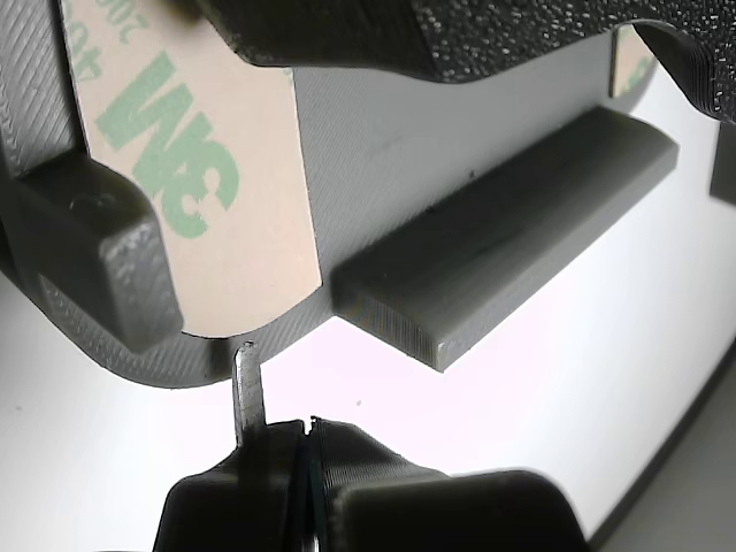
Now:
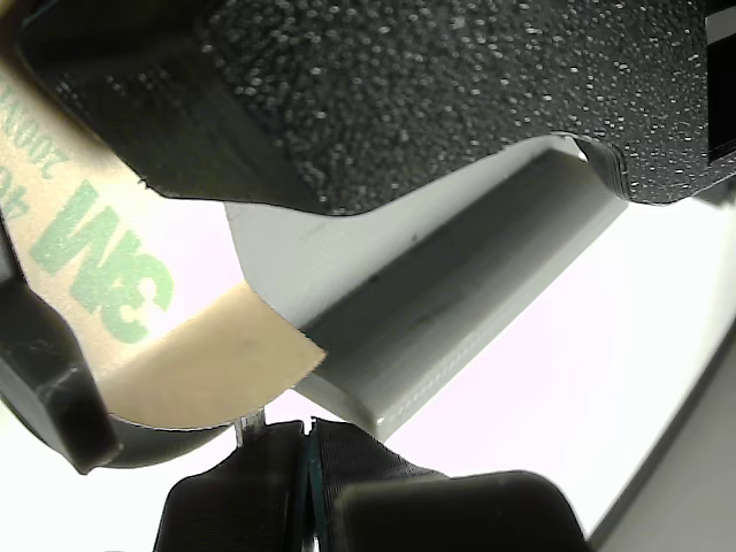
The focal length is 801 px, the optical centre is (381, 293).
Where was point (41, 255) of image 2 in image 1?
[108, 126]
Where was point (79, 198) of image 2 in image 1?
[155, 70]
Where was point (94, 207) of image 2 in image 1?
[169, 82]
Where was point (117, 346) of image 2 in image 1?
[175, 239]
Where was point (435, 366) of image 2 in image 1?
[498, 295]
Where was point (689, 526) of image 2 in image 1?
[691, 533]
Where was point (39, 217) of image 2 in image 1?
[111, 84]
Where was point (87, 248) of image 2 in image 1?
[156, 126]
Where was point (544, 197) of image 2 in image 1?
[596, 148]
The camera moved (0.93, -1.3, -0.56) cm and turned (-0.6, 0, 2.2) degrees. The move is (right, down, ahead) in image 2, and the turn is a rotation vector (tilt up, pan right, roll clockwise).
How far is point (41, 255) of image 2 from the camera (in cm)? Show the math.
In image 1: (108, 126)
Lens distortion: too large to triangulate
Depth by eye ≈ 8.3 cm
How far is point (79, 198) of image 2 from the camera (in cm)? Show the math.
In image 1: (155, 70)
Lens distortion: too large to triangulate
Depth by eye ≈ 8.5 cm
